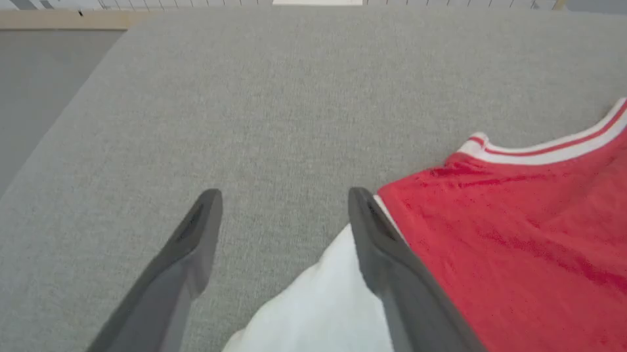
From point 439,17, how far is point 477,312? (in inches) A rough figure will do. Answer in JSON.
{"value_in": 12}
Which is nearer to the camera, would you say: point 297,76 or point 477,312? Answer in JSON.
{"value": "point 477,312"}
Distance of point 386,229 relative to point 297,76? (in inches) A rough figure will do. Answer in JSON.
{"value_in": 9}
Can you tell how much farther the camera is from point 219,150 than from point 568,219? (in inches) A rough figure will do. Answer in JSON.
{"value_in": 2}
